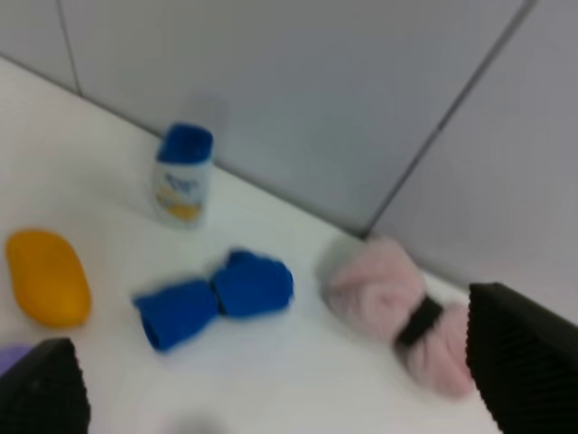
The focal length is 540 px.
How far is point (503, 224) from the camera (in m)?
0.533
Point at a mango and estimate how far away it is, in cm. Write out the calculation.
Location: (47, 276)
Edge pixels: (35, 229), (60, 328)
Apparent span = √((60 − 35)² + (328 − 229)²) = 102 px
True span ≈ 9.8 cm
Distance from the camera = focal length × true span ÷ apparent span = 540 × 9.8 ÷ 102 = 51.9 cm
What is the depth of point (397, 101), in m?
0.463
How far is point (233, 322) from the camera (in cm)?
55.8
